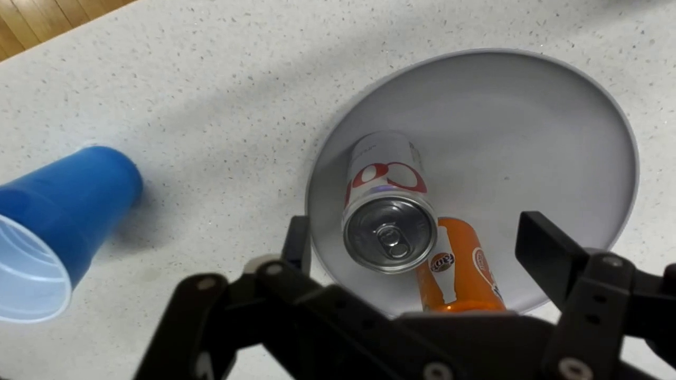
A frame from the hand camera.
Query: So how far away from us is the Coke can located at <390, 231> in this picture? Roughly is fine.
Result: About 220 millimetres.
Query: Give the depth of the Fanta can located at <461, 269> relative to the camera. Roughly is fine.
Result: About 277 millimetres.
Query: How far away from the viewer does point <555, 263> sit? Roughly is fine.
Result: About 131 millimetres.
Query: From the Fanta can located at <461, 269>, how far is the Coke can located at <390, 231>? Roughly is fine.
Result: About 88 millimetres.
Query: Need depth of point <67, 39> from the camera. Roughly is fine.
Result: About 278 millimetres.
